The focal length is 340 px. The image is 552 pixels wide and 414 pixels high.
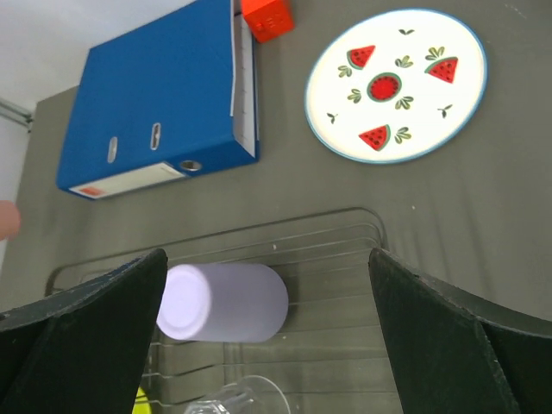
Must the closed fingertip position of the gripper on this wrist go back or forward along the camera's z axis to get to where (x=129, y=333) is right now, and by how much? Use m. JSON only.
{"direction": "back", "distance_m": 0.039}

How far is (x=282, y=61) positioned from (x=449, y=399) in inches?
19.50

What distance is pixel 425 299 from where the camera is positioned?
9.5 cm

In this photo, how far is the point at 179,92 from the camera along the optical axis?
466 millimetres

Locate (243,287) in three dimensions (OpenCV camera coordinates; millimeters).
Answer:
(-29, 70, 306)

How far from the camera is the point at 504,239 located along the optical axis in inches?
12.81

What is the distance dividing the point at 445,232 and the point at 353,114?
17.8 cm

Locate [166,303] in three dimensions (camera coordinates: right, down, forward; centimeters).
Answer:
(-9.1, 7.8, 28.0)

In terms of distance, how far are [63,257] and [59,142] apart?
252 mm

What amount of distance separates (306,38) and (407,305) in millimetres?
477

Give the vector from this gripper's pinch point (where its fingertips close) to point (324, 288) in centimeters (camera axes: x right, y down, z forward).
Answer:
(5.9, 6.9, 23.5)

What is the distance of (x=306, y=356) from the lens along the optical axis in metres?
0.372

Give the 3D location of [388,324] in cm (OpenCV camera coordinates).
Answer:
(4.2, 4.3, 12.5)

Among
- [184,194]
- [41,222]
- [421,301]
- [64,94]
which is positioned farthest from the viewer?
[64,94]

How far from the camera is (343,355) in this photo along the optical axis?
356 mm

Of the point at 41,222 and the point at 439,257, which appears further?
the point at 41,222

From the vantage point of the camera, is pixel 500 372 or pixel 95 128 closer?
pixel 500 372

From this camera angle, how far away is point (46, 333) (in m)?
0.070

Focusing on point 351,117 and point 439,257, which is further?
point 351,117

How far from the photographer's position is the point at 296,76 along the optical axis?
48.1 cm

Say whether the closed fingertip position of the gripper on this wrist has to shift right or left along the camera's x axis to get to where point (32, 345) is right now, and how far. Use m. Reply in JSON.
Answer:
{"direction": "left", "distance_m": 0.044}

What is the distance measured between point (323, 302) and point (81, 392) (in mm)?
320

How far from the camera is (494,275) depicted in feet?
1.052

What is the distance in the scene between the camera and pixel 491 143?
35.3cm

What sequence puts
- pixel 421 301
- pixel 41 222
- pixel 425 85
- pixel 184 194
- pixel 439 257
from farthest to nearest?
pixel 41 222 > pixel 184 194 > pixel 425 85 > pixel 439 257 > pixel 421 301

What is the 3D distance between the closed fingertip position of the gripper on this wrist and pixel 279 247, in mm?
273

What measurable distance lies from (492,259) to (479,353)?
0.305 meters
